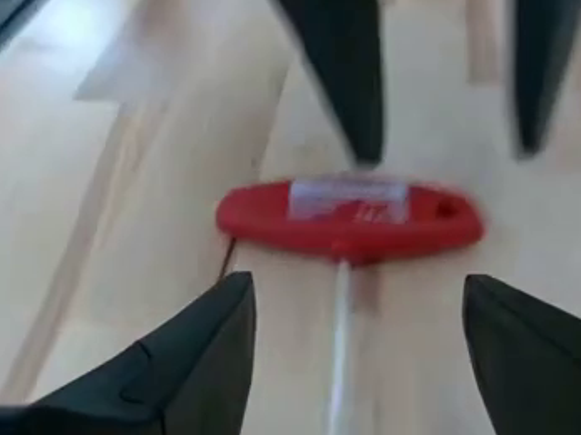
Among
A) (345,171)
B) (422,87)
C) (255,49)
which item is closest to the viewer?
(345,171)

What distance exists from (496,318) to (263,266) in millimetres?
85

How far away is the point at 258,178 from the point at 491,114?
0.089 metres

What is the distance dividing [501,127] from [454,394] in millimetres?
103

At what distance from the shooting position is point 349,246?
0.154 m

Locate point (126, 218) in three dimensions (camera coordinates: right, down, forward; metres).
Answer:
(-0.053, 0.000, 0.179)

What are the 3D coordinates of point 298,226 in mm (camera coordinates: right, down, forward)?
(3, 3, 156)

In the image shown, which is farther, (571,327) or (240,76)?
(240,76)

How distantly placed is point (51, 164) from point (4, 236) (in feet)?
0.111

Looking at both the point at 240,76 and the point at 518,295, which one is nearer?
the point at 518,295

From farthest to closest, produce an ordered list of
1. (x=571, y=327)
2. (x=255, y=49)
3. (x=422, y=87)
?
(x=255, y=49) → (x=422, y=87) → (x=571, y=327)

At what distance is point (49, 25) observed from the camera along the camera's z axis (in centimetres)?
26.8

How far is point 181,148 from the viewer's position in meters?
0.200

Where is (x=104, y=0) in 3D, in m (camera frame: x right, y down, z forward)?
(-0.096, -0.112, 0.281)

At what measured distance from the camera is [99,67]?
0.240 meters

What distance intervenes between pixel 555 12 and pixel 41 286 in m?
0.155

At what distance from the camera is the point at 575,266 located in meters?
0.151

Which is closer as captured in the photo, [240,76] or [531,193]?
[531,193]

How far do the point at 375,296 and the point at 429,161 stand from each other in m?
0.058

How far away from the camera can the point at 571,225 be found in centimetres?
16.1

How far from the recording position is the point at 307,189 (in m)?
0.162

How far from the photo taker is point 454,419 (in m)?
0.127

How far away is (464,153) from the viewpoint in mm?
185
